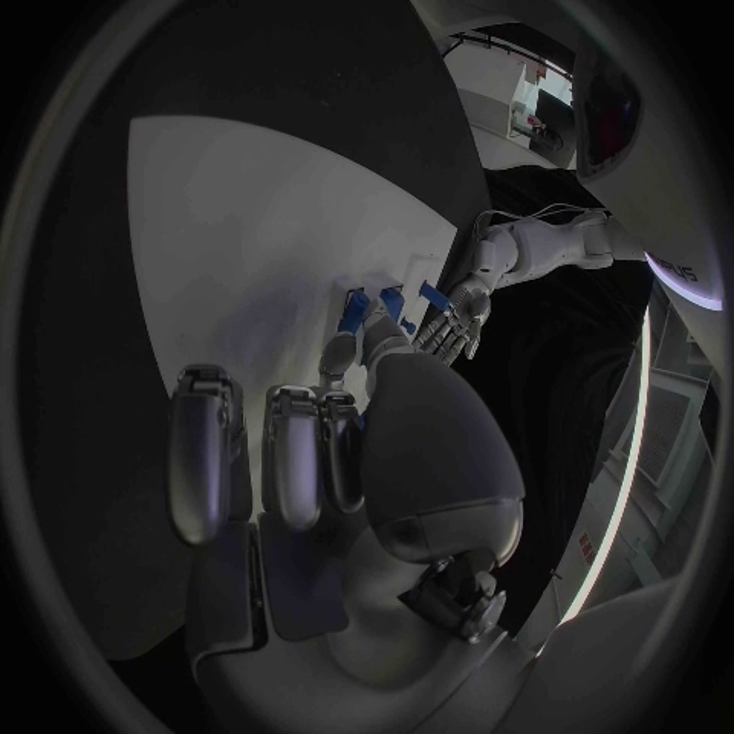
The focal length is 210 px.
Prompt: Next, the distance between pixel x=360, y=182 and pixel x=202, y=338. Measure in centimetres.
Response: 12.6

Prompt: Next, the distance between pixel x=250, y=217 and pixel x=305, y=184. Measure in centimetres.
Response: 3.4

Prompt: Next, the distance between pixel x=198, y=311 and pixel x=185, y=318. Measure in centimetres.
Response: 0.7

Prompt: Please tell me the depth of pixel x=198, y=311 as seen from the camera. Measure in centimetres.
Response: 8.1

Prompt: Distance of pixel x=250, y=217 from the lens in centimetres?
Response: 8.1

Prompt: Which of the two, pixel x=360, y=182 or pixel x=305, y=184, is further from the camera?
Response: pixel x=360, y=182

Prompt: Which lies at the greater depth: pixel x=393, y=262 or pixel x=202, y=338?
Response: pixel x=393, y=262

